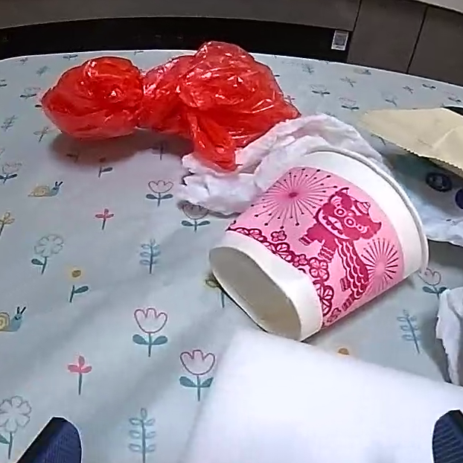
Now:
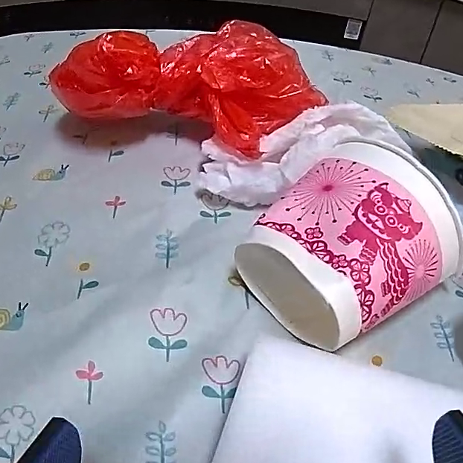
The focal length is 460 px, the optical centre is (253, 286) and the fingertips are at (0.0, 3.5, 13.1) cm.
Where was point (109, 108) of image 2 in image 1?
[97, 128]
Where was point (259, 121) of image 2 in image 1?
[235, 136]
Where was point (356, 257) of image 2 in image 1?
[315, 255]
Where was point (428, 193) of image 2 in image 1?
[388, 195]
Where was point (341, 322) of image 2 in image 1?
[301, 316]
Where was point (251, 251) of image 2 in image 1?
[223, 255]
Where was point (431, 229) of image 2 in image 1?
[390, 228]
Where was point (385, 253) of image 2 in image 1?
[343, 252]
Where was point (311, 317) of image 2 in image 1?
[278, 312]
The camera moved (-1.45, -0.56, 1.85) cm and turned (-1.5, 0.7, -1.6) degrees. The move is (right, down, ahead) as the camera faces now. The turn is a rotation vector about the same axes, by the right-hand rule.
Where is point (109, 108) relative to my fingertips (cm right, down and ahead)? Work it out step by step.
Match in image 1: (97, 128)
Lens distortion: too large to triangulate
Depth by eye ~ 22.4 cm
Right of the camera ~ -7.7 cm
Down from the camera ~ -9.5 cm
Offset = (right, down, depth) - fingertips = (-7.7, -9.5, 22.4) - (0.0, 3.5, 13.1) = (-7.7, -13.0, 9.3) cm
Between the fingers? no
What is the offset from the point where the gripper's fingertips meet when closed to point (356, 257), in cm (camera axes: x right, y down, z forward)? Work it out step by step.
Match in image 1: (315, 255)
Lens distortion: small
With the camera's turn undone = (315, 255) rotated by (1.5, -0.7, 1.6) degrees = (310, 245)
Parallax in x = 310 - 356 = -46 px
Pixels from centre = 310 - 253 = 57 px
Depth = (focal length * move right - pixels from centre * move ahead) / parallax = (460 * (-1.45) - 57 * 1.85) / (-46) = (-667 - 105.45) / (-46) = -772.45 / (-46) = 16.8 cm
Right of the camera = (x - centre x) * depth / focal length = (356 - 253) * 16.8 / 460 = 3.8 cm
Down from the camera = (y - centre y) * depth / focal length = (257 - 286) * 16.8 / 460 = -1.1 cm
Offset = (right, down, depth) - fingertips = (3.8, -1.1, 16.8) - (0.0, 3.5, 13.1) = (3.8, -4.6, 3.7) cm
Between the fingers? no
